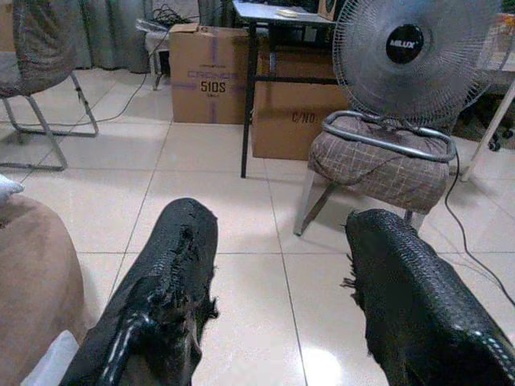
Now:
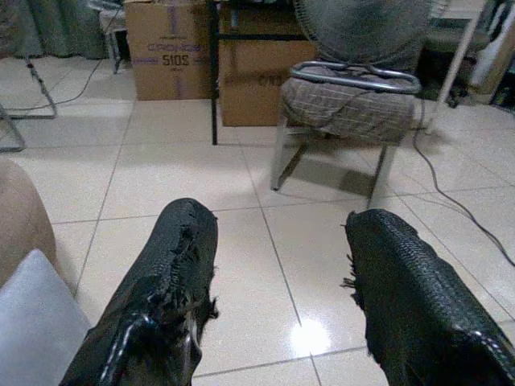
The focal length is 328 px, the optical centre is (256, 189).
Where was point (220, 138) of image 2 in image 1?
[249, 171]
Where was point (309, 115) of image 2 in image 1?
[337, 173]
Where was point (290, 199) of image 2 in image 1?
[312, 246]
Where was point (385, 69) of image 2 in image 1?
[421, 126]
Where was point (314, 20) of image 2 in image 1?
[351, 77]
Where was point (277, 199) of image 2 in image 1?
[298, 245]
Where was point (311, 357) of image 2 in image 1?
out of view
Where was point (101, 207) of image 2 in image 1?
[130, 238]
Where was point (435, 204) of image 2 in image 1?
[463, 267]
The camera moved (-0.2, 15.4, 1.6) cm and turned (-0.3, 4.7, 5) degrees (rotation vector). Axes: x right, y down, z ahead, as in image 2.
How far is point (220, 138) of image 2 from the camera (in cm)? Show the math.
Same point in image 1: (249, 171)
Lens distortion: small
Without the rotation = (249, 171) rotated by (0.3, -4.7, -5) degrees = (220, 171)
Disparity in y = 171 - 138 = 33 px
Pixels from centre = 171 - 189 = -18 px
Depth = (focal length × move down - pixels from centre × move ahead) / disparity = (328 × 15.4 - (-18) × 1.6) / 33 = (5051.2 - (-28.8)) / 33 = 5080 / 33 = 153.9 cm
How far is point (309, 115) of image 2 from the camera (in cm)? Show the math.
Same point in image 1: (337, 173)
Lens distortion: small
Without the rotation = (337, 173) rotated by (0.3, -4.7, -5) degrees = (307, 166)
Disparity in y = 166 - 115 = 51 px
Pixels from centre = 166 - 189 = -23 px
Depth = (focal length × move down - pixels from centre × move ahead) / disparity = (328 × 15.4 - (-23) × 1.6) / 51 = (5051.2 - (-36.8)) / 51 = 5088 / 51 = 99.8 cm
